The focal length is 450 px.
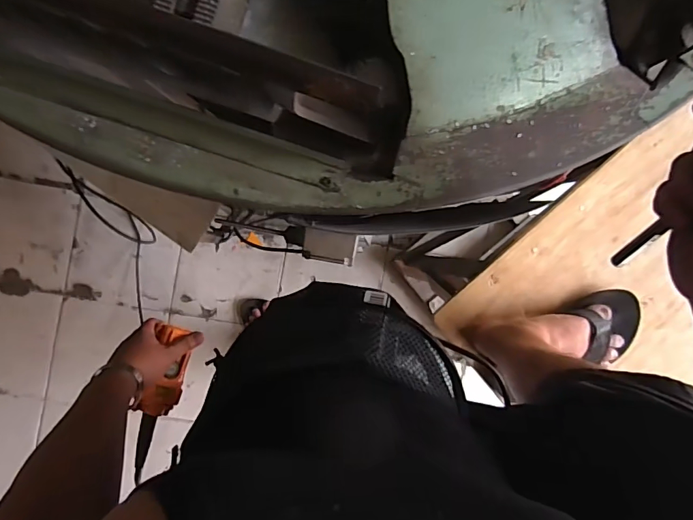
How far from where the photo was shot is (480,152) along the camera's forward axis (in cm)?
45.3

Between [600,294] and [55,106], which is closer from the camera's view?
[55,106]

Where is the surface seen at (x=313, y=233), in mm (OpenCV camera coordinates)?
(-42, -34, 565)

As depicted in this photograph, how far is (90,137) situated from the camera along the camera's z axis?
1.340ft

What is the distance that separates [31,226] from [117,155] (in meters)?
0.995

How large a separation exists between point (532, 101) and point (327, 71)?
22.4 cm

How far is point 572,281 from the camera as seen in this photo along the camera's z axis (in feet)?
2.466

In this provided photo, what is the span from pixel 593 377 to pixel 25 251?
52.39 inches

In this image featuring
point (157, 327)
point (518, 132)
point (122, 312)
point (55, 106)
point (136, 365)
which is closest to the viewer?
point (55, 106)

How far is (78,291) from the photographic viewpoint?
1.218 meters

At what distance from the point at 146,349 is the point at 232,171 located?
0.975ft

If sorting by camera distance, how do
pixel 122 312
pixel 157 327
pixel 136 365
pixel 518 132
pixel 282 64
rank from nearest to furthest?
1. pixel 282 64
2. pixel 518 132
3. pixel 136 365
4. pixel 157 327
5. pixel 122 312

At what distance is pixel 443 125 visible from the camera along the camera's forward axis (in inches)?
17.60

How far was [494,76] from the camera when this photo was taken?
1.433 feet

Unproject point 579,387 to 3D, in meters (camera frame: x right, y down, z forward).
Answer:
(0.208, 0.113, 0.418)

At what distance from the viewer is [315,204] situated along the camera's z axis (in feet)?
1.431

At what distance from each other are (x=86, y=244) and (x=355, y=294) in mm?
1078

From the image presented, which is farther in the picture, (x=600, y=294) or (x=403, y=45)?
(x=600, y=294)

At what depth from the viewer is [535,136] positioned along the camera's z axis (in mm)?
454

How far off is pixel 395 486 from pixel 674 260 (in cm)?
26.2

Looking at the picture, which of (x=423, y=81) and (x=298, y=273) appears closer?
(x=423, y=81)

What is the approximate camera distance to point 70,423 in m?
0.450

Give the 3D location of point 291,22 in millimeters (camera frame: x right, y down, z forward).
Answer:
(-60, -255, 477)
